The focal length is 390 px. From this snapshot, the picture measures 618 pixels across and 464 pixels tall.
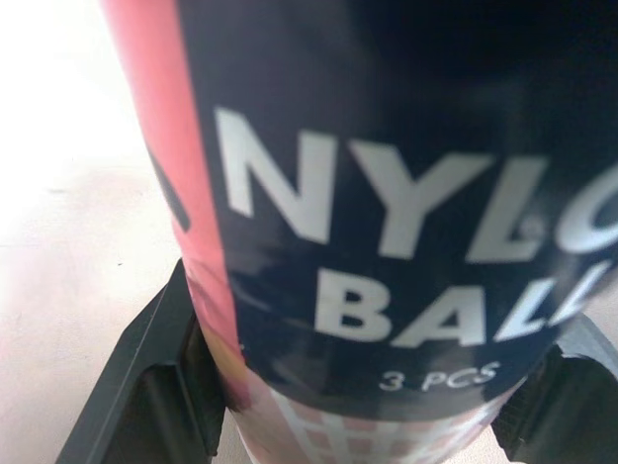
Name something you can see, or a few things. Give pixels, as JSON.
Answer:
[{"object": "tube", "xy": [405, 224]}]

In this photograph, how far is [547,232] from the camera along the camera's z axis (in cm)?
4.7

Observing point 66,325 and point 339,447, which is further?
point 66,325

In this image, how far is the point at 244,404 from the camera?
0.06m

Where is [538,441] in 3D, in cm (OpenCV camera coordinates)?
(3.9, 3.5, 6.5)

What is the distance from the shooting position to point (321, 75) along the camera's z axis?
1.56 inches

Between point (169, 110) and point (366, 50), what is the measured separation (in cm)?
2.5

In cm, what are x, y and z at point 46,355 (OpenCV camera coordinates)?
(-6.9, 3.3, 10.1)

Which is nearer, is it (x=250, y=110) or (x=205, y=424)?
(x=250, y=110)

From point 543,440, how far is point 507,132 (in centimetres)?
5.4

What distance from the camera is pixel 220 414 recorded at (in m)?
0.07

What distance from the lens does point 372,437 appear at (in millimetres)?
58

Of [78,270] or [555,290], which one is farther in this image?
[78,270]

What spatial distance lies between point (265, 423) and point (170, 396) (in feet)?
0.05

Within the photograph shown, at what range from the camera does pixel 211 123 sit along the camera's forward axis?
0.04 m

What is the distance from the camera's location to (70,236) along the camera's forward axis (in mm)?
122

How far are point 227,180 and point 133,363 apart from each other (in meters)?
0.03

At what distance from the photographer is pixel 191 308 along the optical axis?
0.211 ft
